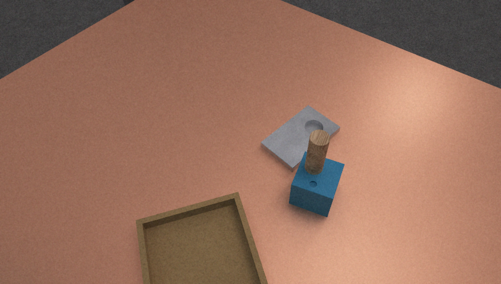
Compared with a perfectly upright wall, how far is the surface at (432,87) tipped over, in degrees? 90 degrees
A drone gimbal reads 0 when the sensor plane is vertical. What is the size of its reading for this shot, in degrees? 52 degrees
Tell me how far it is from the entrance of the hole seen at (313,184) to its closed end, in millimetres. 4 millimeters
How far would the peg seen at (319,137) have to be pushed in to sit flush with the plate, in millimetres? 69 millimeters
